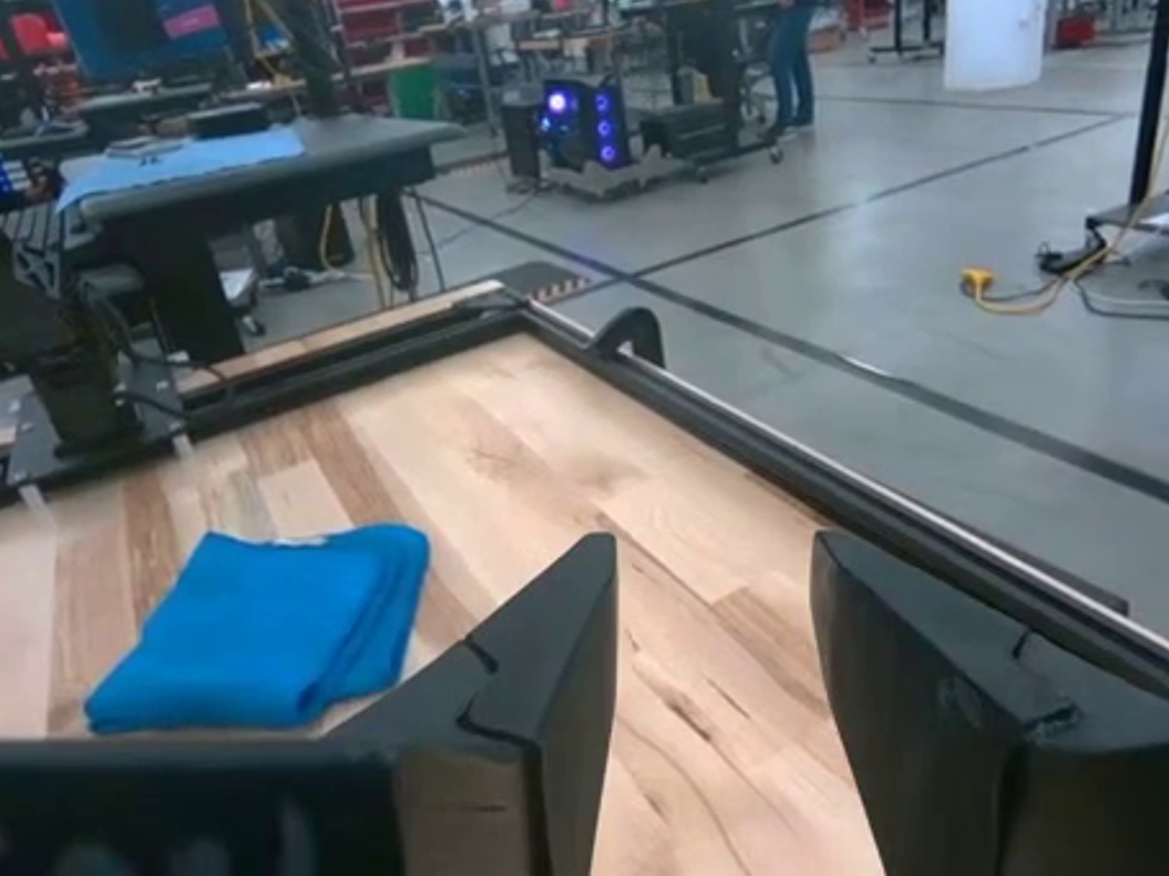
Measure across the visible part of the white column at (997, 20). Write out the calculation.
Actual span: about 62.5 cm
Opposite edges: (946, 18), (1043, 22)
Span in pixels = sqrt((1043 - 946)^2 + (22 - 18)^2) = 97 px
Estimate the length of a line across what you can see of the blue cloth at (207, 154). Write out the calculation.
Actual span: about 32.2 cm
Opposite edges: (66, 188), (296, 134)
Span in pixels = sqrt((296 - 66)^2 + (188 - 134)^2) = 236 px
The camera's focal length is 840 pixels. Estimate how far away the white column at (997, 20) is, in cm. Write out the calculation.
Depth = focal length * actual span / span in pixels = 840 * 62.5 / 97 = 541.2 cm
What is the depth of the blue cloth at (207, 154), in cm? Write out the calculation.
Depth = focal length * actual span / span in pixels = 840 * 32.2 / 236 = 114.6 cm
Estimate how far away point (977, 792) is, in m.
0.065
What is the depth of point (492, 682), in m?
0.066
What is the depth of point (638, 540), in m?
0.491
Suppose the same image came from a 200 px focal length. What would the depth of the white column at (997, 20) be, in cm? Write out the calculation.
Depth = focal length * actual span / span in pixels = 200 * 62.5 / 97 = 128.9 cm
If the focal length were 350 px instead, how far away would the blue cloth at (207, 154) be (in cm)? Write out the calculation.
Depth = focal length * actual span / span in pixels = 350 * 32.2 / 236 = 47.8 cm
